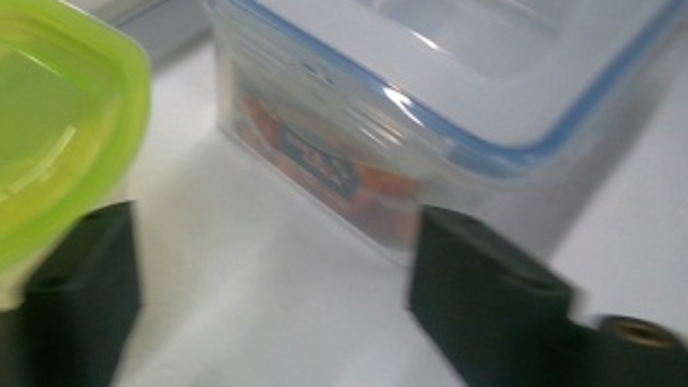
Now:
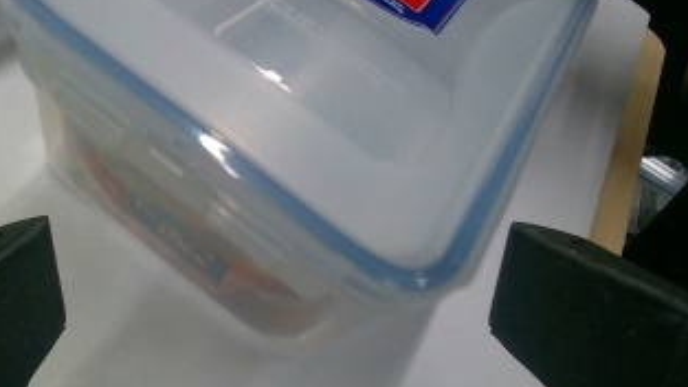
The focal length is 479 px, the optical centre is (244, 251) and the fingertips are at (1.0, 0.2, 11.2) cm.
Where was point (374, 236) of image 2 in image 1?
[482, 125]
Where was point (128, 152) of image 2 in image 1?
[284, 86]
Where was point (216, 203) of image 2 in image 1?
[350, 108]
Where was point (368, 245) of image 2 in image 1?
[476, 131]
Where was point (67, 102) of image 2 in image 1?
[243, 50]
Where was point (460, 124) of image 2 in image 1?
[569, 46]
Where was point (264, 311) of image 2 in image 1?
[389, 222]
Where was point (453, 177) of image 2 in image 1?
[560, 86]
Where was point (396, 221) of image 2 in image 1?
[503, 116]
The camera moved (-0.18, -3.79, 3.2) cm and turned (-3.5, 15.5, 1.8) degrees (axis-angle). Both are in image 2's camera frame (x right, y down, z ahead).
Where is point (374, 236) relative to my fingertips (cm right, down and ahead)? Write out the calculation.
In image 1: (482, 125)
Lens distortion: small
Corrected for the turn = (482, 125) rotated by (3.5, -15.5, -1.8) degrees = (335, 101)
Shift in y = 101 - 236 = -135 px
Pixels from centre = 101 - 251 = -150 px
Depth = (focal length * move down - pixels from centre * move ahead) / shift = (479 * (-3.79) - (-150) * 3.2) / (-135) = (-1815.41 - (-480)) / (-135) = -1335.41 / (-135) = 9.9 cm
Right of the camera = (x - centre x) * depth / focal length = (374 - 244) * 9.9 / 479 = 2.7 cm
Down from the camera = (y - centre y) * depth / focal length = (236 - 251) * 9.9 / 479 = -0.3 cm
From the fingertips = (right, down, depth) - fingertips = (2.7, -0.3, 9.9) - (1.0, 0.2, 11.2) = (1.7, -0.5, -1.3) cm
Is that point where the fingertips would close? yes
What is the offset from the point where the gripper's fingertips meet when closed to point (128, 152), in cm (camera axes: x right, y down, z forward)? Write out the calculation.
In image 1: (284, 86)
Lens distortion: small
Corrected for the turn = (284, 86) rotated by (3.5, -15.5, -1.8) degrees = (147, 50)
Shift in y = 50 - 152 = -102 px
Pixels from centre = 50 - 251 = -201 px
Depth = (focal length * move down - pixels from centre * move ahead) / shift = (479 * (-3.79) - (-201) * 3.2) / (-102) = (-1815.41 - (-643.2)) / (-102) = -1172.21 / (-102) = 11.5 cm
Right of the camera = (x - centre x) * depth / focal length = (128 - 244) * 11.5 / 479 = -2.8 cm
Down from the camera = (y - centre y) * depth / focal length = (152 - 251) * 11.5 / 479 = -2.4 cm
From the fingertips = (right, down, depth) - fingertips = (-2.8, -2.4, 11.5) - (1.0, 0.2, 11.2) = (-3.8, -2.6, 0.3) cm
Is that point where the fingertips would close? no
